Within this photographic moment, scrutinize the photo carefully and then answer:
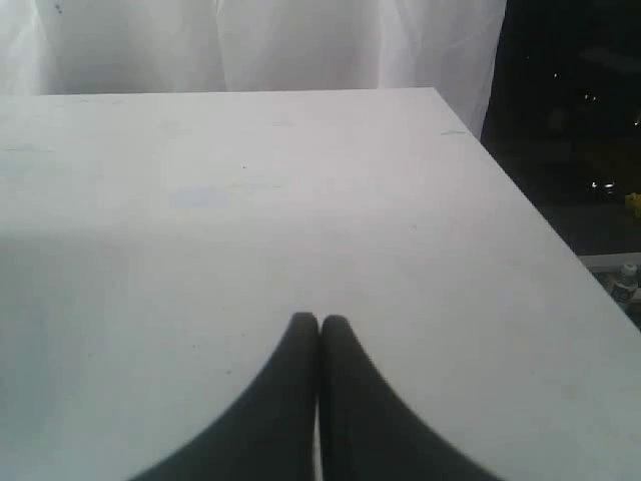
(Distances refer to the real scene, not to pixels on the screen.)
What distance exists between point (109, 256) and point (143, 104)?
0.349 metres

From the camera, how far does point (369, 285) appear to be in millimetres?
380

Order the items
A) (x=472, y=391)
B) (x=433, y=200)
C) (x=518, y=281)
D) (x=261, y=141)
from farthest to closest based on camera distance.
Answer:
1. (x=261, y=141)
2. (x=433, y=200)
3. (x=518, y=281)
4. (x=472, y=391)

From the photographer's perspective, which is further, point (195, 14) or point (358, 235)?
point (195, 14)

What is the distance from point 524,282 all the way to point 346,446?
349mm

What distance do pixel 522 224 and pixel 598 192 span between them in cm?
160.6

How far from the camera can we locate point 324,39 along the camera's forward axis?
761 mm

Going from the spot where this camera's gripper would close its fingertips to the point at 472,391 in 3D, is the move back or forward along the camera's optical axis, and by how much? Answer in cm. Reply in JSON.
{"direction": "forward", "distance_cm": 18.0}

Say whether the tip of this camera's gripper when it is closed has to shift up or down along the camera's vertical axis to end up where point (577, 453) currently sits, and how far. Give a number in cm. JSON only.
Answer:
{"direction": "down", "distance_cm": 9.4}

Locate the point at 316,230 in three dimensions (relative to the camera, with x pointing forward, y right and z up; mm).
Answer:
(440, -2, -11)

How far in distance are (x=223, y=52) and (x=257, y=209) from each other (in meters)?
0.385

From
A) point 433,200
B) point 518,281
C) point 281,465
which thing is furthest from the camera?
point 433,200

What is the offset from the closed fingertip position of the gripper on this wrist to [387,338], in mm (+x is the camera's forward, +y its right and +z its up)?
(216, 46, -49)

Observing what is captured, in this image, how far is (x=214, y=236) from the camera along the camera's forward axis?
1.427ft

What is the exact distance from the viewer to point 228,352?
0.329 m

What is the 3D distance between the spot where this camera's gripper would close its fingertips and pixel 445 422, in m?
0.197

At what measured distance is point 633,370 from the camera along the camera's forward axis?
311 mm

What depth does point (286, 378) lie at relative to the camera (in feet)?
0.280

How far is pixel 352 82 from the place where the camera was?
80.4 cm

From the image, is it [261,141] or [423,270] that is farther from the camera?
[261,141]

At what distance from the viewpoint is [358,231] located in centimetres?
43.8

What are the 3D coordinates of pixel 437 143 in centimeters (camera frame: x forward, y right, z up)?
(58.2, 13.8, 8.9)

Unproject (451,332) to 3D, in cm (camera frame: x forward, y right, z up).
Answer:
(33.9, 9.0, -7.8)

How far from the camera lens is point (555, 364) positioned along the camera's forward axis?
31.6cm

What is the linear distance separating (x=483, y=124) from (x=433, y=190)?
47.7 cm

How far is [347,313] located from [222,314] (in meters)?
0.090

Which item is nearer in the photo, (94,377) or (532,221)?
(94,377)
